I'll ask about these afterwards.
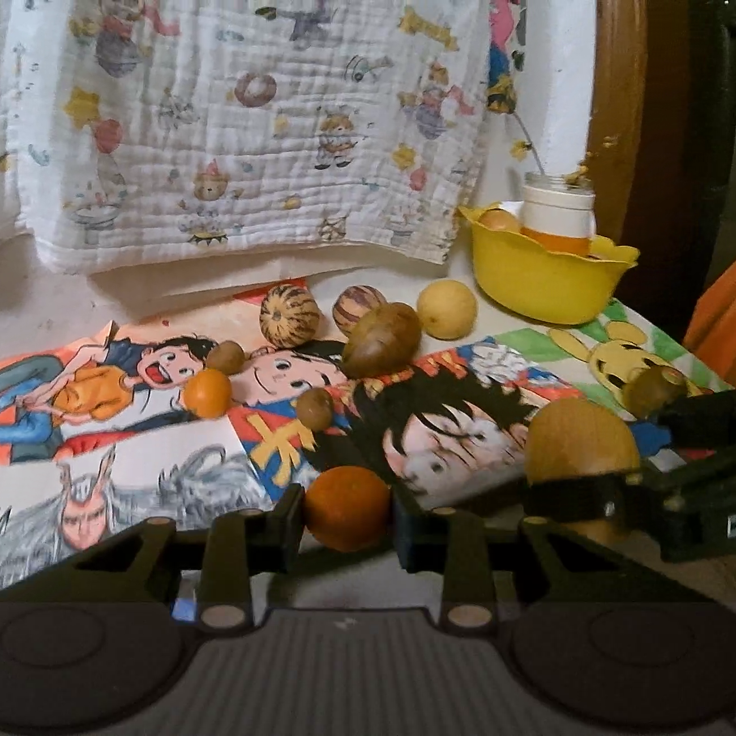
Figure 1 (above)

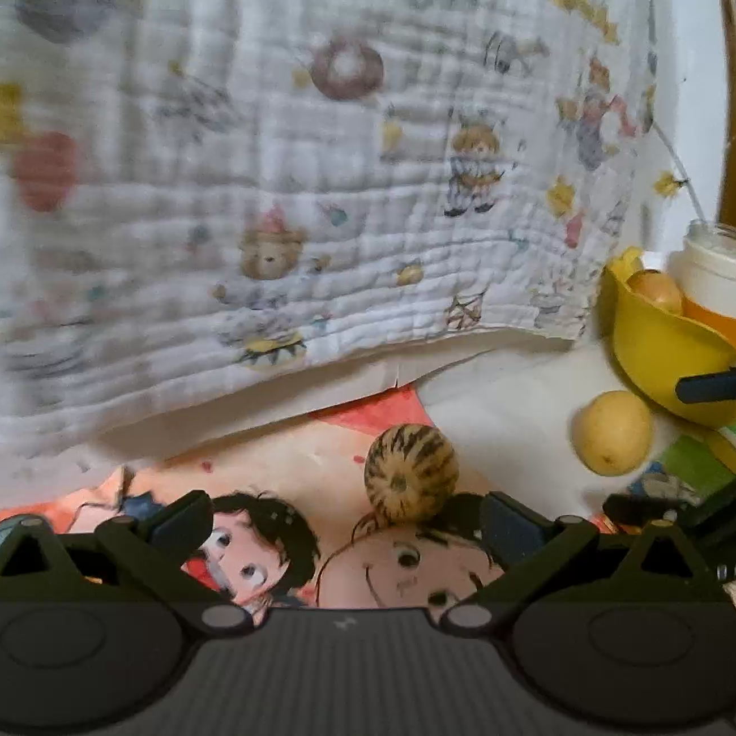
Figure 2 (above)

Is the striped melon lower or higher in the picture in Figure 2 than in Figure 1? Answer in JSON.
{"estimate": "lower"}
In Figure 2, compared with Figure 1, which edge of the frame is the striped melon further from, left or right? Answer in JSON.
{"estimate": "left"}
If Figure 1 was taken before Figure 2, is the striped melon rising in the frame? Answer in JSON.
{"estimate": "no"}
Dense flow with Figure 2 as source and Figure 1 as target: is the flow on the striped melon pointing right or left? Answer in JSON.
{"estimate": "left"}
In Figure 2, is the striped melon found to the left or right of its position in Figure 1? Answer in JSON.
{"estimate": "right"}
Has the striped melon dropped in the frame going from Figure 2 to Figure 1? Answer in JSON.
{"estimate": "no"}
